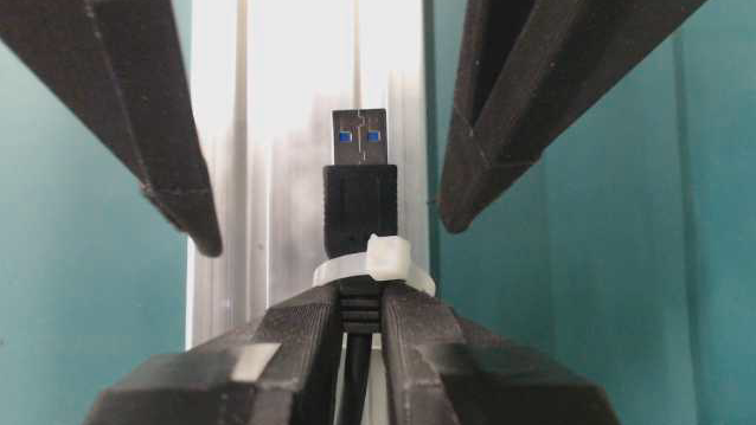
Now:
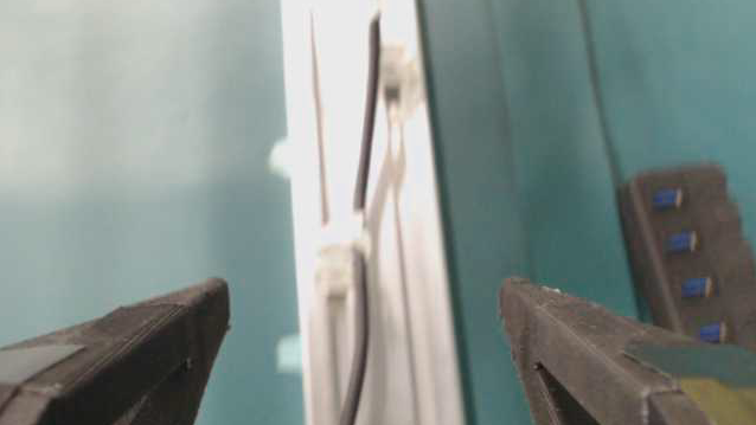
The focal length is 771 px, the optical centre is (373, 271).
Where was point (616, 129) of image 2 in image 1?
[715, 394]
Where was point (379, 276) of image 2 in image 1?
out of view
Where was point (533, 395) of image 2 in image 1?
on the gripper
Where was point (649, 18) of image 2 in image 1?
out of view
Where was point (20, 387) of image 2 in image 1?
on the gripper
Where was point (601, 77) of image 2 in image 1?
[701, 300]
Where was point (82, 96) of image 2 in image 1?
out of view
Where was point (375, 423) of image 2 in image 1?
out of view
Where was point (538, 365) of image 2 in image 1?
on the gripper
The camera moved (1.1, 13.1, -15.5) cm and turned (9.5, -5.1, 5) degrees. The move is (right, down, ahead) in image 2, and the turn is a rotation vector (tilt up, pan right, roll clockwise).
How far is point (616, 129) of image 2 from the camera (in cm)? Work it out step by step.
Same point in image 1: (715, 394)
Lens distortion: small
With the camera's turn undone = (715, 394) rotated by (-9.5, 5.1, -5) degrees = (833, 502)
Disparity in y = 502 − 129 = 373 px
Pixels from centre = 502 − 271 = 231 px
Depth = (focal length × move down − pixels from centre × move ahead) ÷ disparity = (771 × 13.1 − 231 × (-15.5)) ÷ 373 = (10100.1 − (-3580.5)) ÷ 373 = 13680.6 ÷ 373 = 36.7 cm
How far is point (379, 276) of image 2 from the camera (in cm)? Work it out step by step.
Same point in image 1: out of view, so can't triangulate
Estimated depth ≈ 30.6 cm
